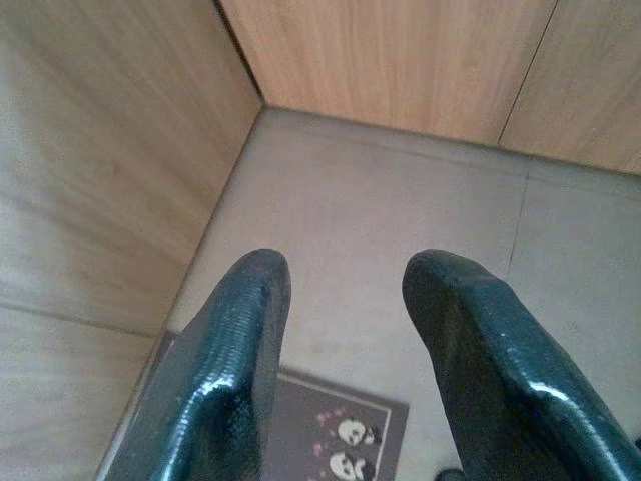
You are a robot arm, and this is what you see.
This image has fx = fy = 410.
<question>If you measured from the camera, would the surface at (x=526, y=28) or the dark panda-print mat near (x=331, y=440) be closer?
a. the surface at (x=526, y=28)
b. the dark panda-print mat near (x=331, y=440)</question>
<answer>a. the surface at (x=526, y=28)</answer>
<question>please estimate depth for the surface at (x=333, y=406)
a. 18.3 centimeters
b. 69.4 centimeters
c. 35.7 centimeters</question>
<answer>b. 69.4 centimeters</answer>
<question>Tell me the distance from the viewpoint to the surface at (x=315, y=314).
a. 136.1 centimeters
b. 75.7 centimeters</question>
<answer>b. 75.7 centimeters</answer>
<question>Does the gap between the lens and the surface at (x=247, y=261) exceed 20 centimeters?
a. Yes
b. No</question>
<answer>b. No</answer>
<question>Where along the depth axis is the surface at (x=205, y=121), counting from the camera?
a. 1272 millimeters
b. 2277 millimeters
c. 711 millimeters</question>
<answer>c. 711 millimeters</answer>
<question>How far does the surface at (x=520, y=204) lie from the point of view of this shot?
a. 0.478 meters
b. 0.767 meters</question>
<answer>b. 0.767 meters</answer>
